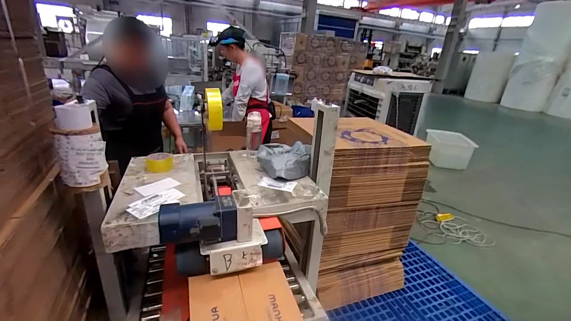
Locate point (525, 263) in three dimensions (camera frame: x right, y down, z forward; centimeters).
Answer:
(177.2, 75.8, 207.3)

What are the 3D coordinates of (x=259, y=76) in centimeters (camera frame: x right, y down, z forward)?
(-19.1, -61.5, 206.0)

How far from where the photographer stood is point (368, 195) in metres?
1.35

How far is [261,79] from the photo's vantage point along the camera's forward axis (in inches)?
80.81

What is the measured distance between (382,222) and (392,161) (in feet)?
1.08

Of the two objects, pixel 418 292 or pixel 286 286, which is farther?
pixel 418 292

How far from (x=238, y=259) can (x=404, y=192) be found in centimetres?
97.1

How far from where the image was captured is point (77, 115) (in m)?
0.66

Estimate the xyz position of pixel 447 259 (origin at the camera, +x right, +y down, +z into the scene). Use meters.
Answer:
(1.203, 0.734, 2.085)

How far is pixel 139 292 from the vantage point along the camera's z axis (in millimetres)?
1082

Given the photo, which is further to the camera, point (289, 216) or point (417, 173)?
point (417, 173)

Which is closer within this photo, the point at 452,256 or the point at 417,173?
the point at 417,173

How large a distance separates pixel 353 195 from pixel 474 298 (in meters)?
1.01

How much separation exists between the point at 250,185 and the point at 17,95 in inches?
25.99

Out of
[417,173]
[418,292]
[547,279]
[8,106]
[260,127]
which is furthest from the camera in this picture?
[547,279]

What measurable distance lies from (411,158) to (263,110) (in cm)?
113.1

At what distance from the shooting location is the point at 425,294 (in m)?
1.60

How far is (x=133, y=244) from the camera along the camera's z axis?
78.8 centimetres

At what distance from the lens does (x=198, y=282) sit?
758 millimetres

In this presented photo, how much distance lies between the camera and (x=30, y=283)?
617mm

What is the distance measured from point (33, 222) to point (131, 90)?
0.92 m

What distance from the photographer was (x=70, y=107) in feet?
2.13

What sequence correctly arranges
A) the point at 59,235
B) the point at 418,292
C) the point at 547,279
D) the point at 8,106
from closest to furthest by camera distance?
the point at 8,106 < the point at 59,235 < the point at 418,292 < the point at 547,279
